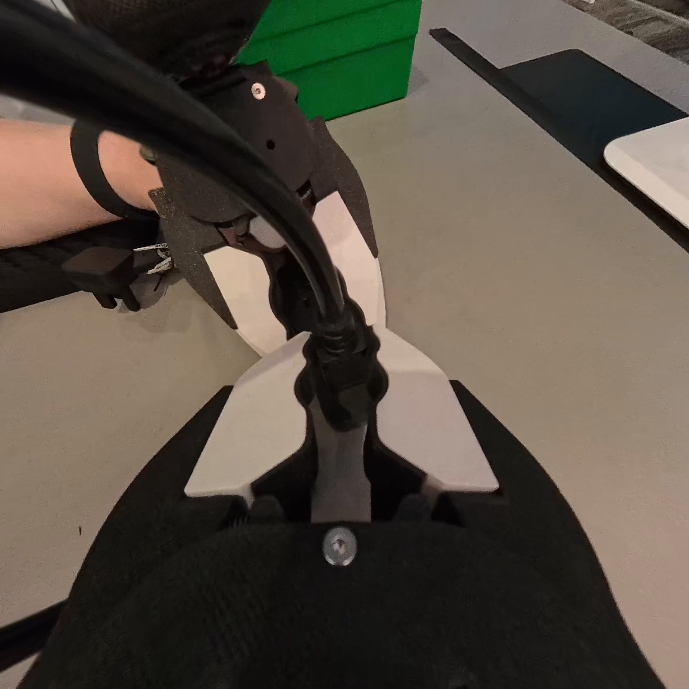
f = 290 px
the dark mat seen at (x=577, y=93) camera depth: 294 mm
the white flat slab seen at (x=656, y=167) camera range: 231 mm
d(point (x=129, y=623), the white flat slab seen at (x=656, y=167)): 384 mm
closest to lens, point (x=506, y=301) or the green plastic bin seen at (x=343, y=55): point (x=506, y=301)
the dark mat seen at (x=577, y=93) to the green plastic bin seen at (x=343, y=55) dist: 240 mm
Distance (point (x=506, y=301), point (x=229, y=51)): 191 mm
